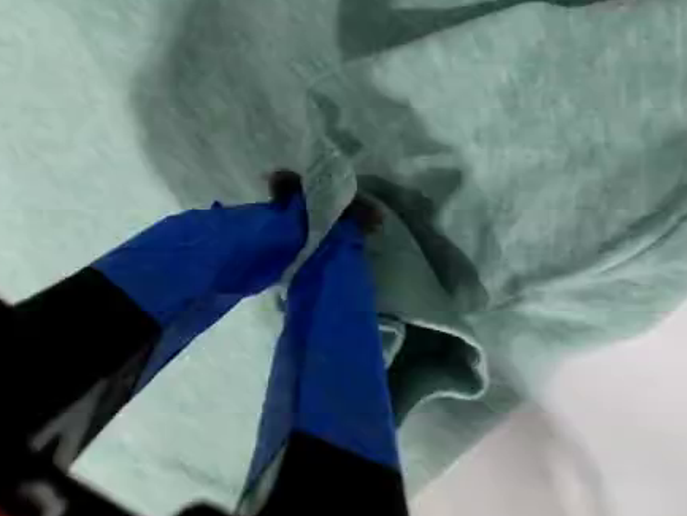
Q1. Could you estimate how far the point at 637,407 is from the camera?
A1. 18.6 cm

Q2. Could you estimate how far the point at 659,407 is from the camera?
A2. 18.4 cm

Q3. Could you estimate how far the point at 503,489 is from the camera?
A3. 21.4 cm

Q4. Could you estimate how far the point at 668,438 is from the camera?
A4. 18.7 cm

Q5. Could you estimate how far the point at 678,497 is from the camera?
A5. 19.4 cm

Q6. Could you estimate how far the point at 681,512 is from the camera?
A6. 19.6 cm

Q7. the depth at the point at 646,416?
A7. 18.6 cm

